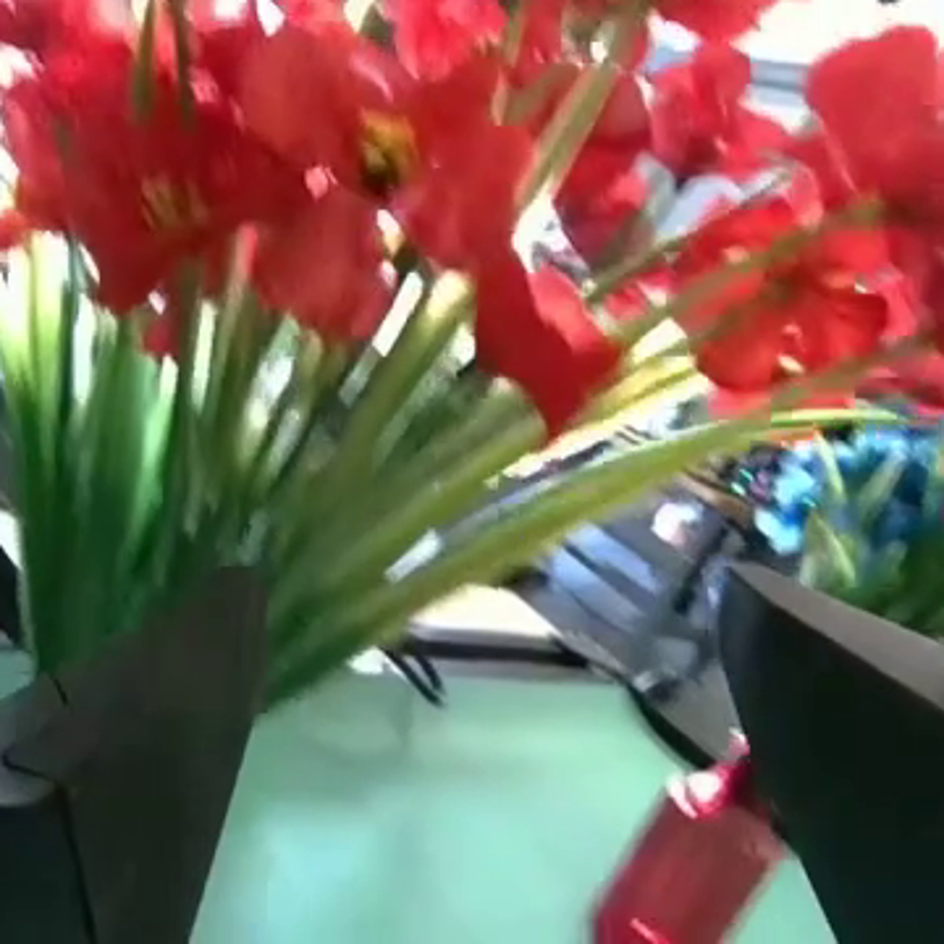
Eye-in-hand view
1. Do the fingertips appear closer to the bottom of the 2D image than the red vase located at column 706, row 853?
no
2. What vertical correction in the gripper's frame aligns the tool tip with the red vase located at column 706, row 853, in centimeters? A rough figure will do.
25 cm down
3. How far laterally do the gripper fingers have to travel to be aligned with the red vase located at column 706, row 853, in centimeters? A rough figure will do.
12 cm to the right
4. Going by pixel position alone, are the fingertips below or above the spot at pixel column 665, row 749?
above
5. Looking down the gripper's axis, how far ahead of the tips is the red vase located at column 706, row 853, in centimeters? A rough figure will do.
21 cm
